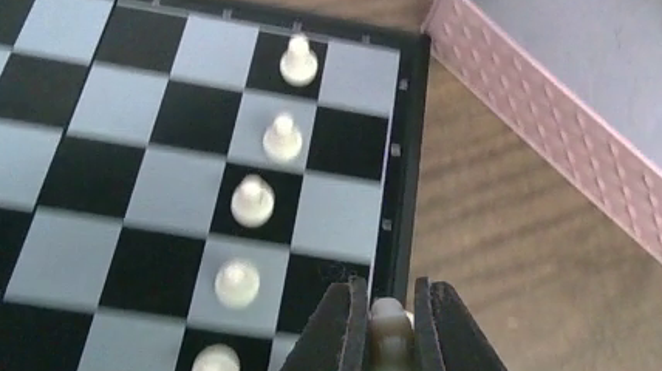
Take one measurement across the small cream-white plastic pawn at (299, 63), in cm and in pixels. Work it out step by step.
Real span ≈ 2.2 cm
Edge pixels: (299, 34), (299, 85)
Span in pixels = 85 − 34 = 51 px
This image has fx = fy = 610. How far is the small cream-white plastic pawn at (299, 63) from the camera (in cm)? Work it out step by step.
Depth = focal length × real span ÷ span in pixels = 610 × 2.2 ÷ 51 = 26.3 cm
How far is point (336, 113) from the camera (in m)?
0.26
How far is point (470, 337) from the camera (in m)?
0.07
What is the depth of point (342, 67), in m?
0.27
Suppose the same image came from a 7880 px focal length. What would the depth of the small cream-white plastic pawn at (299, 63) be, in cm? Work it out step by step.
Depth = focal length × real span ÷ span in pixels = 7880 × 2.2 ÷ 51 = 339.9 cm
